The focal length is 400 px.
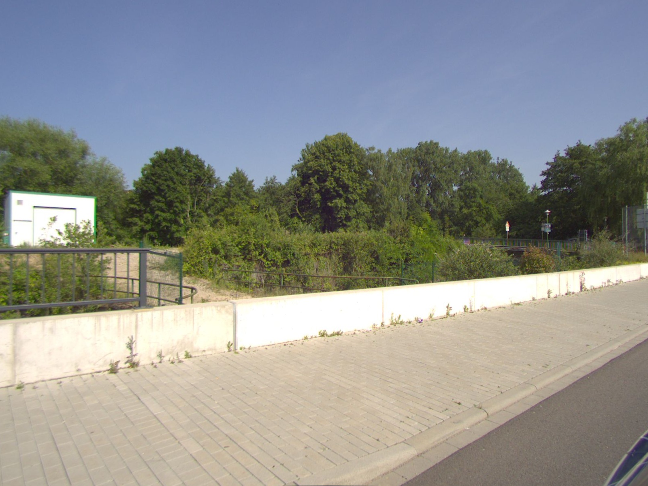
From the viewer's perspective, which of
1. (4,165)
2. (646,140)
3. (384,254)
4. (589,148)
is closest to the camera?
(384,254)

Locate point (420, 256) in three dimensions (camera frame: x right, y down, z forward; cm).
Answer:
(766, 104, 3189)

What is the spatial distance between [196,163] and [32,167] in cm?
1753

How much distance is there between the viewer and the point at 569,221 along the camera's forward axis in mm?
54164

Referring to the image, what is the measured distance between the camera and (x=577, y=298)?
32.4 feet

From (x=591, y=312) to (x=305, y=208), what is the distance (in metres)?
54.7

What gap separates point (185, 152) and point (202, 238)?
123 feet

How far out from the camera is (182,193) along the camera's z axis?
162ft

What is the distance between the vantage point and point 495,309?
27.7ft

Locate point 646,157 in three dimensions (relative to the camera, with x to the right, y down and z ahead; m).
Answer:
(34.17, -8.66, 41.90)

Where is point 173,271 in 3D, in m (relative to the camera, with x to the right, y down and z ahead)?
(-7.47, 1.34, 20.08)

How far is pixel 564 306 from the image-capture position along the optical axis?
8.77 m

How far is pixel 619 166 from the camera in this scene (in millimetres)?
45445

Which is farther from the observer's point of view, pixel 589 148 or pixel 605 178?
pixel 589 148

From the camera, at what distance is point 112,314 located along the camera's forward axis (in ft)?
48.3

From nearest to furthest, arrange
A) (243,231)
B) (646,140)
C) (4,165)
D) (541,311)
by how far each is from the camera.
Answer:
(541,311) → (243,231) → (4,165) → (646,140)

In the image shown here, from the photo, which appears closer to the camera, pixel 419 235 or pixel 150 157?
pixel 419 235

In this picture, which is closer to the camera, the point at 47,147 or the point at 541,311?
the point at 541,311

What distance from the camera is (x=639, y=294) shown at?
10792mm

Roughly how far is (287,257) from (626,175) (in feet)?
143

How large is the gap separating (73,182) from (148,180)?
31.2 feet

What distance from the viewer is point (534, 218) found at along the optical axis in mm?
59771

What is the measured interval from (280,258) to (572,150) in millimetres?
51760
